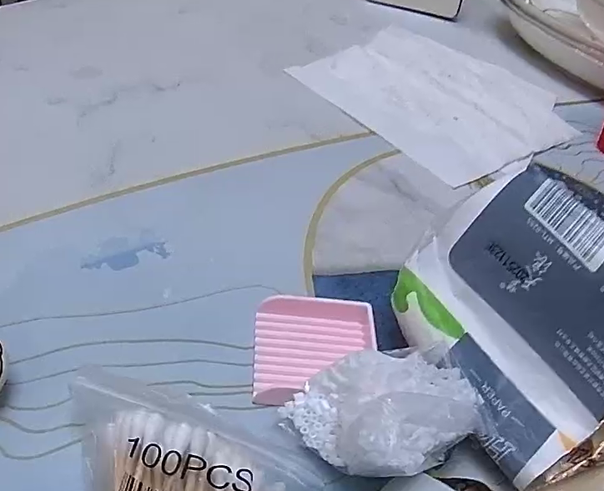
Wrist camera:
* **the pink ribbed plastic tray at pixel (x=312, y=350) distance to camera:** 22 cm.
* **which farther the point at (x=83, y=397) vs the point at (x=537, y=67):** The point at (x=537, y=67).
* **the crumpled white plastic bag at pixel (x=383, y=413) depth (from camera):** 17 cm.
